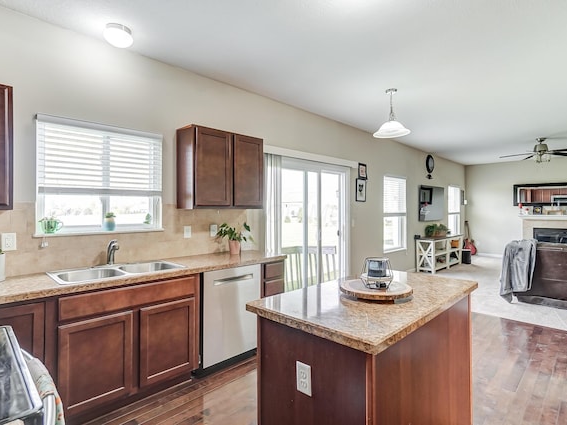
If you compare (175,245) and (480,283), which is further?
(480,283)

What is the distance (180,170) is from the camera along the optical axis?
10.1 ft

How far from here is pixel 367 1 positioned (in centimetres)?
210

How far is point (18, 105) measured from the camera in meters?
2.33

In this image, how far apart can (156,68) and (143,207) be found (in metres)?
1.25

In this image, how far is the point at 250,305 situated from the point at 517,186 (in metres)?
9.74

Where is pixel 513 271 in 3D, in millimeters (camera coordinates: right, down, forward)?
(3220, 826, 4535)

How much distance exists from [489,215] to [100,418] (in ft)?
33.2

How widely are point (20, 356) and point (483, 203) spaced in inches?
420

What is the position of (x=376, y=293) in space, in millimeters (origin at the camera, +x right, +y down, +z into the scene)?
(439, 382, 1547)

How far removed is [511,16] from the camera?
223cm

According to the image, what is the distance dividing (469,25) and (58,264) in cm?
346

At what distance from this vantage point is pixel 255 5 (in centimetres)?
219

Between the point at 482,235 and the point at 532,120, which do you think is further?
the point at 482,235

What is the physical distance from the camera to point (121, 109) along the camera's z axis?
279 cm

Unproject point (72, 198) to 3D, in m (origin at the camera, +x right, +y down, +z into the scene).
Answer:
(-1.64, -0.11, 2.63)

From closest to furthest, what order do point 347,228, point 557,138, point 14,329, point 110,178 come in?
point 14,329 → point 110,178 → point 347,228 → point 557,138

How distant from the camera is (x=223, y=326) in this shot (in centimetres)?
276

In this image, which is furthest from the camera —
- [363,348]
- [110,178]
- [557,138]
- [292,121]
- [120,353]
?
[557,138]

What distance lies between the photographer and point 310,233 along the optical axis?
444cm

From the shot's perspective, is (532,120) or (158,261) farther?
(532,120)

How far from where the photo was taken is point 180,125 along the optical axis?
314 centimetres

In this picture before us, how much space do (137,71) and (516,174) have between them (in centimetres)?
963
